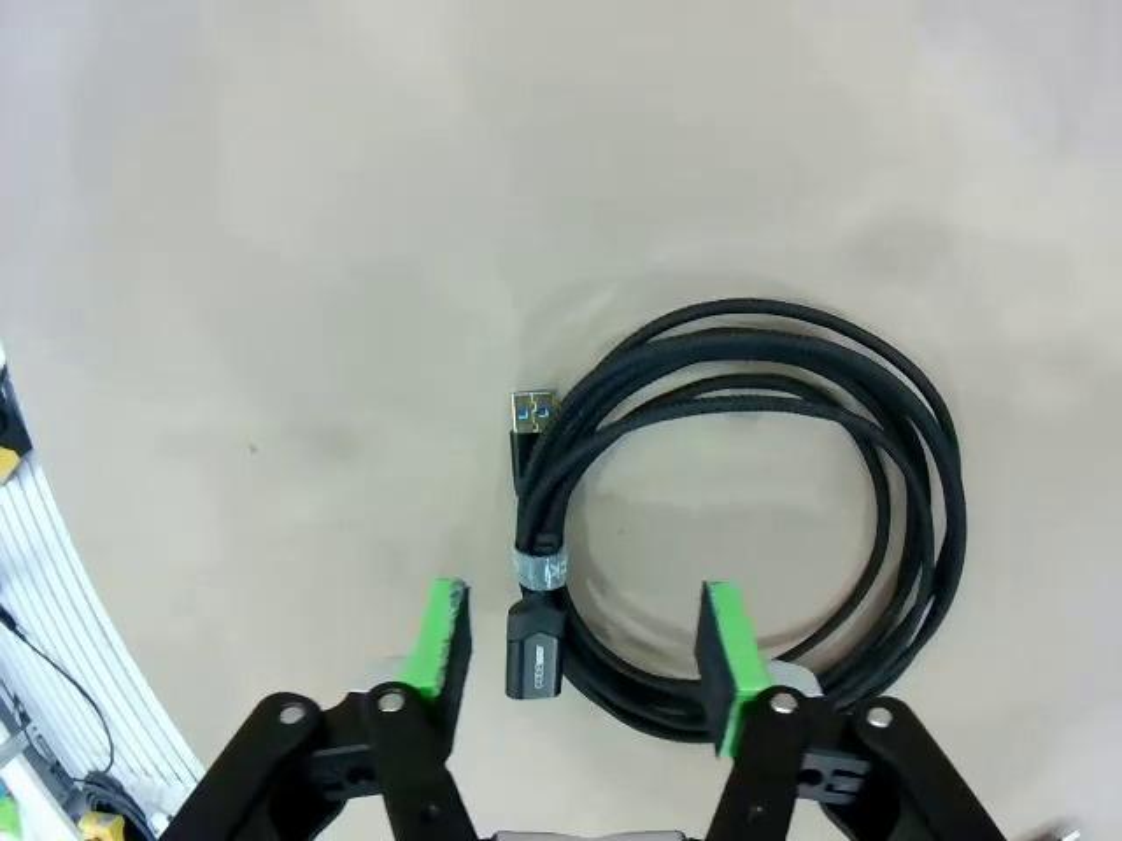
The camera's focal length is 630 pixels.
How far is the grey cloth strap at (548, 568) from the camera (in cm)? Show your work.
Physical span ≈ 1.5 cm
Opposite edges: (516, 570), (567, 568)
Span in pixels = sqrt((567 - 516)^2 + (570 - 568)^2) = 51 px
Depth = focal length * physical span / span in pixels = 630 * 1.5 / 51 = 18.5 cm
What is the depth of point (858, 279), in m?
0.17
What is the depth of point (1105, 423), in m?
0.17
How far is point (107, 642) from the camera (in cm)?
46.6
